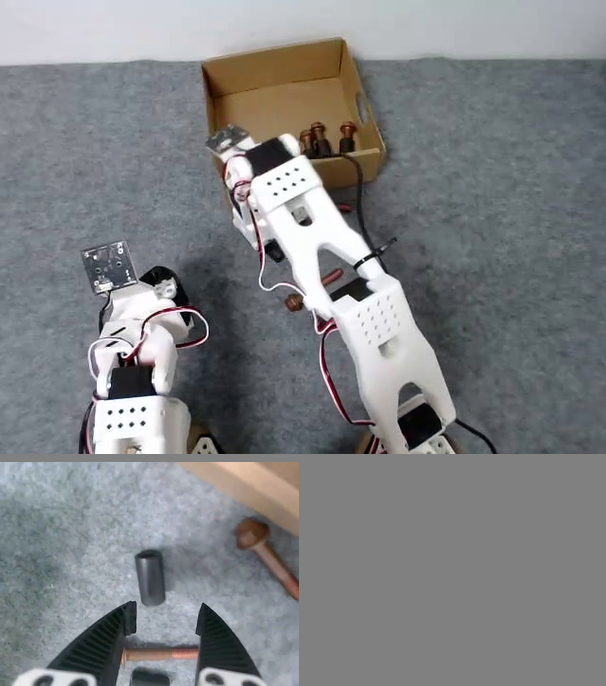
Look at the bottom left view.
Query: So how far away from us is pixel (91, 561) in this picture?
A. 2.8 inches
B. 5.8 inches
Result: B.
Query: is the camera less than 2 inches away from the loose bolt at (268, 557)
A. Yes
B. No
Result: B.
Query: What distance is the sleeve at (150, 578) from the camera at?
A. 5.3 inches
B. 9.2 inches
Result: A.
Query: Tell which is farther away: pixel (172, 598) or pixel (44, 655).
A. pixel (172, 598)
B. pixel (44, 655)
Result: B.
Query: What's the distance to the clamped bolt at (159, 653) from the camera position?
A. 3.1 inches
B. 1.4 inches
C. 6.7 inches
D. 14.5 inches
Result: C.
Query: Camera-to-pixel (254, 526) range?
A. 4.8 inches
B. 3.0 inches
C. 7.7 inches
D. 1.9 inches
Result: A.
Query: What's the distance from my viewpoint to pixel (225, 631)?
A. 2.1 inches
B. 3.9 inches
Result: B.
